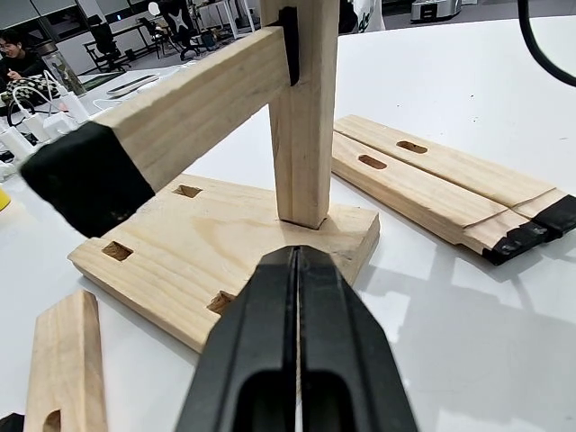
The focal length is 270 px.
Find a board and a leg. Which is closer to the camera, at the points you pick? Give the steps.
Board: pixel (181, 258), depth ≈ 19.8 cm
Leg: pixel (302, 110), depth ≈ 13.9 cm
Comparison: 13.9 < 19.8
Answer: leg
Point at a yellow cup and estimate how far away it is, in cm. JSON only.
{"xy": [4, 200], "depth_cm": 44.0}
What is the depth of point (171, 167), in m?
0.091
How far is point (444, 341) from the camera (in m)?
0.143
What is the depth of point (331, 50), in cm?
12.7
